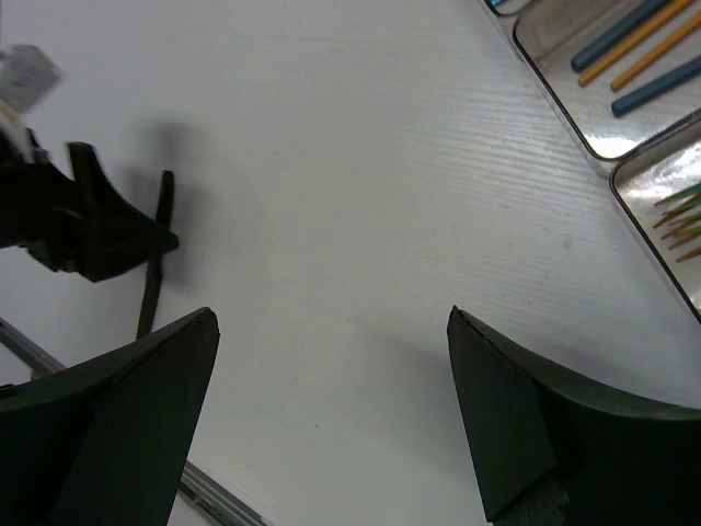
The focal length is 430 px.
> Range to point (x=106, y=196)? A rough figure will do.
13 in
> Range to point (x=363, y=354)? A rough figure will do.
12 in
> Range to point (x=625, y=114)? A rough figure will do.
8 in
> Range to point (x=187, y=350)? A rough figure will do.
5 in
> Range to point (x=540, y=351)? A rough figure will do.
10 in
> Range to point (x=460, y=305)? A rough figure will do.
11 in
